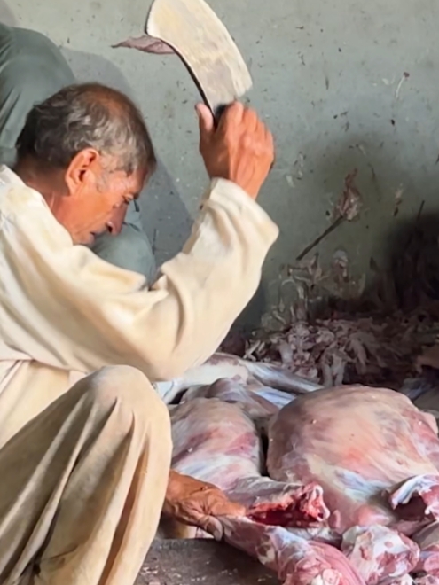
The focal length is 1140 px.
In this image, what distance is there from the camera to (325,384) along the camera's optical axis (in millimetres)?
3343

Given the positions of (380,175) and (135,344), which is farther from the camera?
(380,175)

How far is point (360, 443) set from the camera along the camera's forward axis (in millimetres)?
2784

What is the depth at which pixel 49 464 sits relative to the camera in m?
1.97

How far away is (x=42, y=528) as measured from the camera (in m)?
1.99

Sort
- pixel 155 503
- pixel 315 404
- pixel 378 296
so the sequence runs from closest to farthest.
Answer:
1. pixel 155 503
2. pixel 315 404
3. pixel 378 296

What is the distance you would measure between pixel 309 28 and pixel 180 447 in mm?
1334

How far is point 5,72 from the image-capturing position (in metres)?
3.14

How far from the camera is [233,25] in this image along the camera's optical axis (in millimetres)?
3325

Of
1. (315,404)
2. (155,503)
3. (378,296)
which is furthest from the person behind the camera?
(378,296)

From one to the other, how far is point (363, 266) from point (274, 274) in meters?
0.27

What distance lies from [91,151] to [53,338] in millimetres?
369

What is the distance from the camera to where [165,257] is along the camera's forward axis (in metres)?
3.18

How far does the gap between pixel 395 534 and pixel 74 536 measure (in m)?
0.86

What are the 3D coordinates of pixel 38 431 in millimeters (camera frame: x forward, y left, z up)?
(1978, 309, -236)

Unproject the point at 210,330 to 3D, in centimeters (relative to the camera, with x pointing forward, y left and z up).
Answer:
(207, 2, -7)

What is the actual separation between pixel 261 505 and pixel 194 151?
1.15 m

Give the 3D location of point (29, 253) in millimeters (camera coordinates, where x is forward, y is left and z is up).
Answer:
(1996, 331, 68)

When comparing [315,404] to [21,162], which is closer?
[21,162]

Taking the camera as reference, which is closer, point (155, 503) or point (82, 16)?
point (155, 503)

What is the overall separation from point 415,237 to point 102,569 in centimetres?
178

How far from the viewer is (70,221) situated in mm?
2177

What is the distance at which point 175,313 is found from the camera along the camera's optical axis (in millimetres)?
2036
